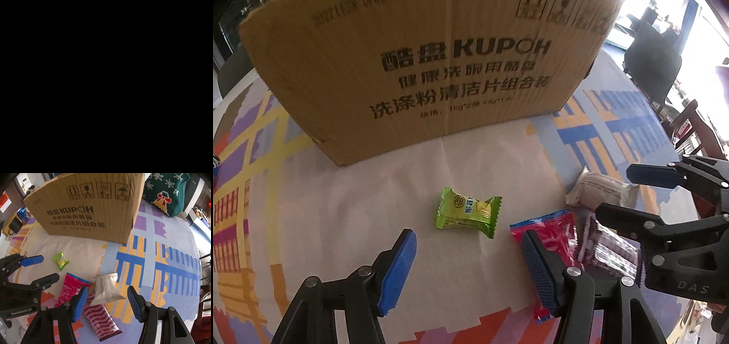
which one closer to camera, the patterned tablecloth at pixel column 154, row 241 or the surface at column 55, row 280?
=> Of the patterned tablecloth at pixel column 154, row 241 and the surface at column 55, row 280, the one in front from the camera's view is the surface at column 55, row 280.
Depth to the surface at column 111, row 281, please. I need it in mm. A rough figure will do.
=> The camera is separated from the surface at column 111, row 281 by 126 millimetres.
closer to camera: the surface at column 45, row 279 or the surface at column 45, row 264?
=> Of the two, the surface at column 45, row 279 and the surface at column 45, row 264, the one nearest the camera is the surface at column 45, row 279.
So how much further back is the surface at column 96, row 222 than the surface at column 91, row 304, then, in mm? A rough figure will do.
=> The range offset of the surface at column 96, row 222 beyond the surface at column 91, row 304 is 27 millimetres.
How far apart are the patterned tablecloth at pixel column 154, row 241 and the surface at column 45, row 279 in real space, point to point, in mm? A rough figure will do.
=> Going straight from the patterned tablecloth at pixel column 154, row 241 to the surface at column 45, row 279 covers 238 millimetres.
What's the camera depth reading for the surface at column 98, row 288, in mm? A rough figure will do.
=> Seen from the camera, the surface at column 98, row 288 lies at a depth of 117 millimetres.
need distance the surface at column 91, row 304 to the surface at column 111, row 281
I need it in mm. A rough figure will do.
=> The distance of the surface at column 91, row 304 from the surface at column 111, row 281 is about 46 millimetres.
